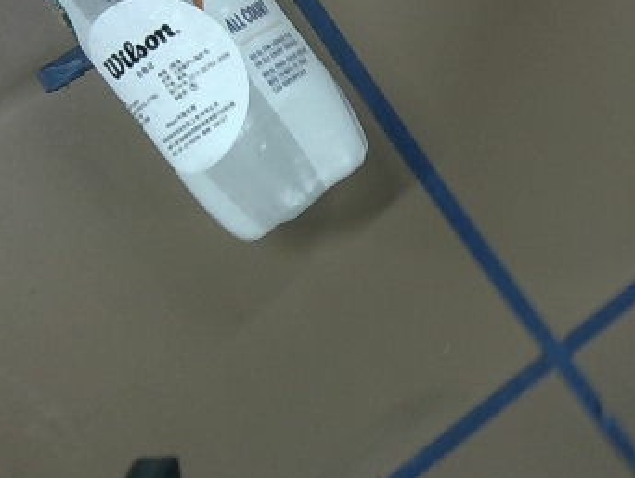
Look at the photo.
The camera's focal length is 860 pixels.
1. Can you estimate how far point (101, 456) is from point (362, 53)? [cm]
21.4 cm.
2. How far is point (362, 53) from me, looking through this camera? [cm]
39.6 cm.
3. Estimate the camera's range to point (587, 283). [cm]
42.0 cm.
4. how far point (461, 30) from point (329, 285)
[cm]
13.6 cm.
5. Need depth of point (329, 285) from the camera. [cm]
40.2 cm.
